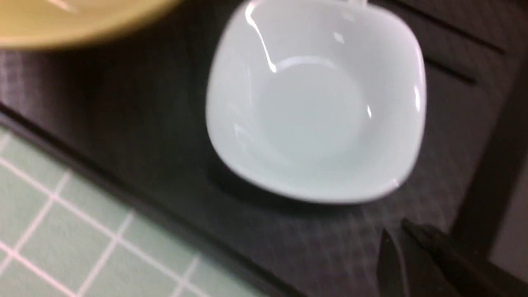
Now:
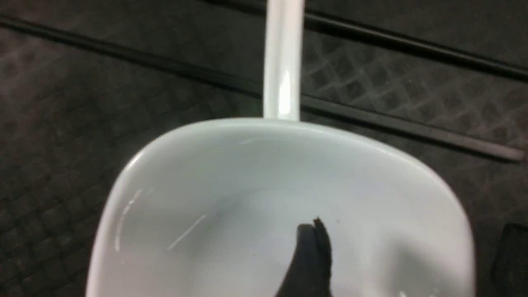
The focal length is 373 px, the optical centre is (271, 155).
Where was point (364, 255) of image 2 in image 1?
[385, 106]
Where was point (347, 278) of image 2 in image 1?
[373, 119]
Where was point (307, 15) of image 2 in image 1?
out of view
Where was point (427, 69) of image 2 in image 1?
[433, 29]
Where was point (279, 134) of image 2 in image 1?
[358, 16]
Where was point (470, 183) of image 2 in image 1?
[450, 90]
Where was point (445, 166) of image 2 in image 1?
[437, 78]
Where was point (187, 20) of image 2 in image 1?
out of view
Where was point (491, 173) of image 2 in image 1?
[463, 87]
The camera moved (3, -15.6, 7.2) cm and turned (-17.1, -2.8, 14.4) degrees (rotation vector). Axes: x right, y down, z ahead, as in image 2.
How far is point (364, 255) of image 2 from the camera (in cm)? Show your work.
In image 1: (385, 106)
Lens distortion: small
With the camera's turn undone = (385, 106) rotated by (17.1, 2.8, -14.4) degrees = (385, -50)
Shift in y = -50 − 255 = -305 px
Pixels from centre = -50 − 155 = -205 px
Depth = (focal length × move down − pixels from centre × move ahead) ÷ shift = (373 × (-15.6) − (-205) × 7.2) ÷ (-305) = (-5818.8 − (-1476)) ÷ (-305) = -4342.8 ÷ (-305) = 14.2 cm
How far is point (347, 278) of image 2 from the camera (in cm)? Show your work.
In image 1: (373, 119)
Lens distortion: small
With the camera's turn undone = (373, 119) rotated by (17.1, 2.8, -14.4) degrees = (374, -31)
Shift in y = -31 − 278 = -309 px
Pixels from centre = -31 − 155 = -186 px
Depth = (focal length × move down − pixels from centre × move ahead) ÷ shift = (373 × (-15.6) − (-186) × 7.2) ÷ (-309) = (-5818.8 − (-1339.2)) ÷ (-309) = -4479.6 ÷ (-309) = 14.5 cm
